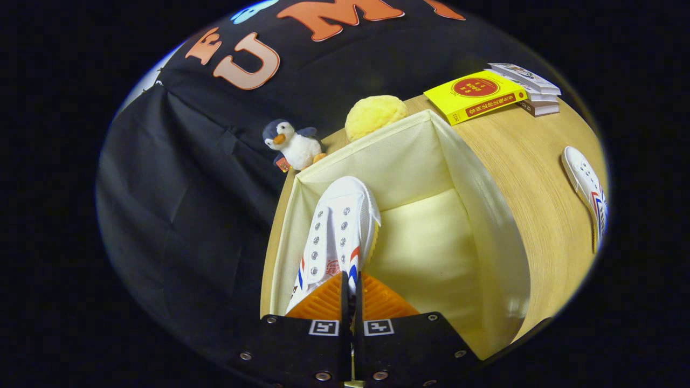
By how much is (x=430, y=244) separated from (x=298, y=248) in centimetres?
18.3

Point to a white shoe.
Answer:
(337, 231)

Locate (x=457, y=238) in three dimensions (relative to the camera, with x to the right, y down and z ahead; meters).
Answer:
(0.151, 0.061, 0.214)

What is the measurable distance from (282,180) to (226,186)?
0.34 m

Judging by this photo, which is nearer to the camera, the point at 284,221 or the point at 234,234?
the point at 284,221

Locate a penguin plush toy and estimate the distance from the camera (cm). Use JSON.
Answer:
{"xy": [291, 144], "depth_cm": 49.7}

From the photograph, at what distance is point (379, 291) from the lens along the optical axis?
104mm

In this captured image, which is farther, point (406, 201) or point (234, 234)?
point (234, 234)

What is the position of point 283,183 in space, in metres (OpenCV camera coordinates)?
(-0.407, -0.121, 1.004)

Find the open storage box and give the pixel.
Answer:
(474,215)

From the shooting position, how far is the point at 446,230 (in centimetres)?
23.2

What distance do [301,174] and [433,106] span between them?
0.45 metres

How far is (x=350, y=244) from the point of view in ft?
0.47

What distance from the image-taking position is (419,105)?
1.483 feet

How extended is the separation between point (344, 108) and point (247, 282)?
3.351 feet

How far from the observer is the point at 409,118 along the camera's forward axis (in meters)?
0.15

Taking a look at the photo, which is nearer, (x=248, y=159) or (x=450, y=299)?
(x=450, y=299)

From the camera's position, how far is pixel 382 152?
0.630 ft

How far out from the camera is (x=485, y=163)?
0.810 ft

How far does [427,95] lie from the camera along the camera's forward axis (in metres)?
0.39

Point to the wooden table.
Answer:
(533, 178)
